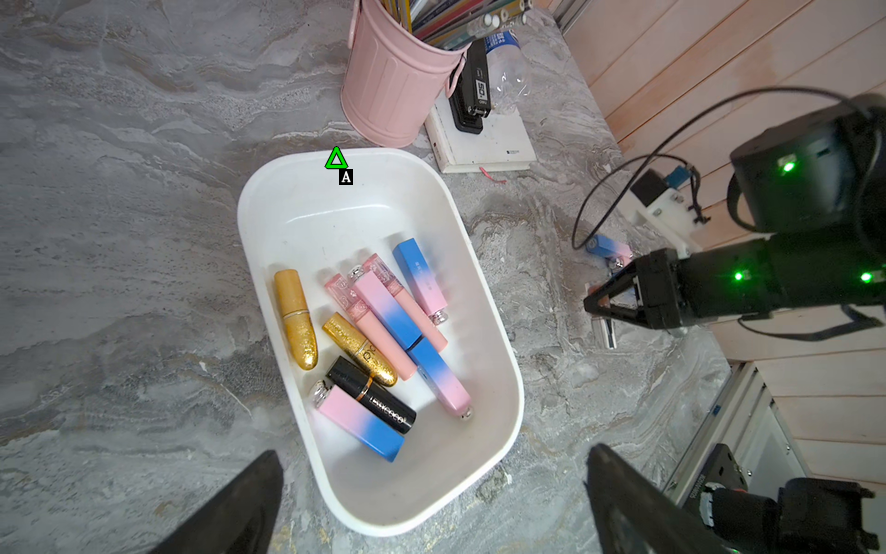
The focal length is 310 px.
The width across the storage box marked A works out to 165 mm.
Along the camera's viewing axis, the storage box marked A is 234 mm out.
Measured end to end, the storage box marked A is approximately 245 mm.
